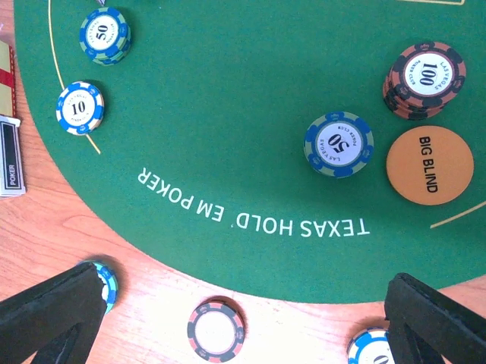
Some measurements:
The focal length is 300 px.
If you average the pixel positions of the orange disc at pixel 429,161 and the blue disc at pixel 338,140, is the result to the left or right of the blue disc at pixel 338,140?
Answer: right
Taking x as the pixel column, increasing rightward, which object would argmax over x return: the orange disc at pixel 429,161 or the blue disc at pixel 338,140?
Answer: the orange disc
